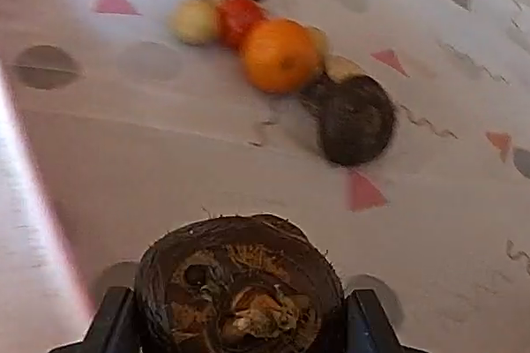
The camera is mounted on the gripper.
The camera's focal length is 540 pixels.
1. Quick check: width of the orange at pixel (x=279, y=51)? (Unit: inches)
1.5 inches
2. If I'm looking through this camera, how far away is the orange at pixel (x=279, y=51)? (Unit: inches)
10.5 inches
